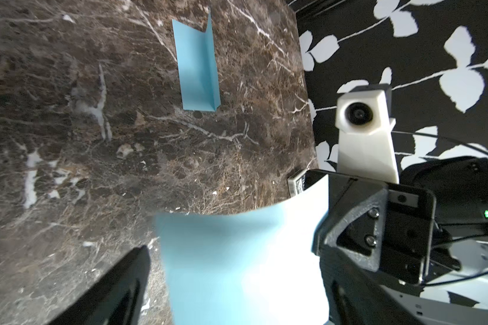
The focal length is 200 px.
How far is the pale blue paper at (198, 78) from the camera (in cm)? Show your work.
Actual size ≈ 11.9 cm
Edge pixels: (192, 27), (202, 110)
Size in pixels = √((202 − 192)² + (110 − 27)²) = 84 px
Distance = focal length × actual size / size in pixels = 200 × 11.9 / 84 = 28.3 cm
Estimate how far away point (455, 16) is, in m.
0.512
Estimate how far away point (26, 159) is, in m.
0.149
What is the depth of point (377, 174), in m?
0.170
